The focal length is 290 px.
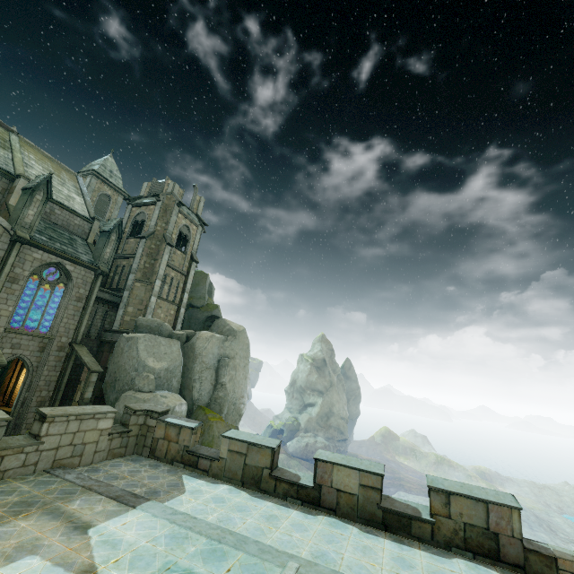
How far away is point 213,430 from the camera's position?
23.0 meters

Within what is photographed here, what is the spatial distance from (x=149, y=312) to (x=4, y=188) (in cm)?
1371

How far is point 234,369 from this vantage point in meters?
29.3

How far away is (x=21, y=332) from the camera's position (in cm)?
1966

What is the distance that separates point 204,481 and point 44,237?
21292mm

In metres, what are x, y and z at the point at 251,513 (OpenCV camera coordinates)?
(-1.07, 6.85, 8.68)

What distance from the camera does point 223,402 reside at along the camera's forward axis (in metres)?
27.1

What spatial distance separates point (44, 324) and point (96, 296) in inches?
210

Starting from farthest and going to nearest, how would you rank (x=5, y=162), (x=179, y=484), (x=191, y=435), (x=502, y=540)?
1. (x=5, y=162)
2. (x=191, y=435)
3. (x=179, y=484)
4. (x=502, y=540)

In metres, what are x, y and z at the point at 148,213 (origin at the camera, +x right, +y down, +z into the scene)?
(-14.38, -7.68, 29.78)

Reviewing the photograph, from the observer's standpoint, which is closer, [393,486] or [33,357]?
[33,357]

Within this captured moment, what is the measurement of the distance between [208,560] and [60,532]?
335 cm

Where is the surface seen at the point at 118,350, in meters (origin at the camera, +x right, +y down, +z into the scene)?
(-13.60, 5.11, 23.20)

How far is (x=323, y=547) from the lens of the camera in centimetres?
743

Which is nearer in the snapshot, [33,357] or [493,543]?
[493,543]

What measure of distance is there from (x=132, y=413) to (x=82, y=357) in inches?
490

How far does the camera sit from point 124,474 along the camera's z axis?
33.2 feet

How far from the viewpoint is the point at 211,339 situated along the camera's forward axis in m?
27.5

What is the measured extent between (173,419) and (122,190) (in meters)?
38.9

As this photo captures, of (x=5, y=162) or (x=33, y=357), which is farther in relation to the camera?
(x=5, y=162)

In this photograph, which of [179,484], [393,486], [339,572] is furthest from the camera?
[393,486]

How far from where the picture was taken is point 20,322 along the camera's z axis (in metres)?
28.0

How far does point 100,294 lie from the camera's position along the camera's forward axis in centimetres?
2484
